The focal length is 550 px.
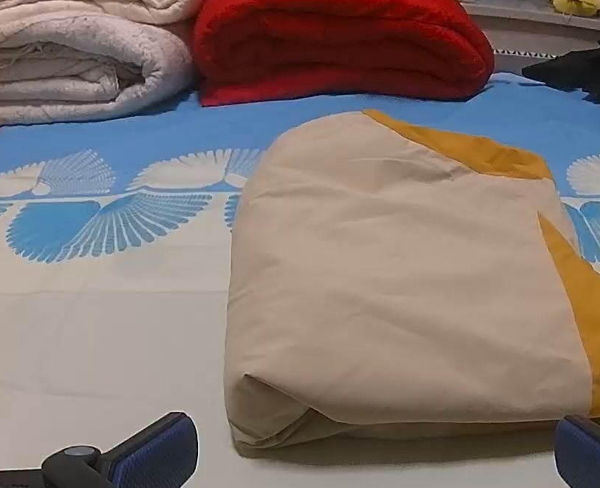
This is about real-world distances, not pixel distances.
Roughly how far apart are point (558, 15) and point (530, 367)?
1393 mm

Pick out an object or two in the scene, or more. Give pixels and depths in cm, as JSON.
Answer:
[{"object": "folded beige-and-yellow cloth", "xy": [418, 295], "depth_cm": 34.2}]

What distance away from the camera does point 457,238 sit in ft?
1.324

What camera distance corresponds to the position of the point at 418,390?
0.298 m

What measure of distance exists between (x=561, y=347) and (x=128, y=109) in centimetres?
88.6

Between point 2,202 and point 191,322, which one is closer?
point 191,322

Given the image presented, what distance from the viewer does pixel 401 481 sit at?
311 millimetres

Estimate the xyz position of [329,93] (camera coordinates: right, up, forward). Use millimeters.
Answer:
(52, 288, 1028)

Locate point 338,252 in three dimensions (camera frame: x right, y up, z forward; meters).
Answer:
(0.026, -0.006, 0.383)

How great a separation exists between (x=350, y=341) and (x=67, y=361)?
0.256m

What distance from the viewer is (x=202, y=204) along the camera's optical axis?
658mm

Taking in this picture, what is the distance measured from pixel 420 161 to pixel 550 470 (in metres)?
0.304

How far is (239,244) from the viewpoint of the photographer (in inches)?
17.26

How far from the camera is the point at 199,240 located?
1.919 feet

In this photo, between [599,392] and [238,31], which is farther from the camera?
[238,31]

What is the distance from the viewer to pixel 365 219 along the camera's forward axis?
425mm

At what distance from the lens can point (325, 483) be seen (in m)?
0.315

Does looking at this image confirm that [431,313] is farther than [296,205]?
No
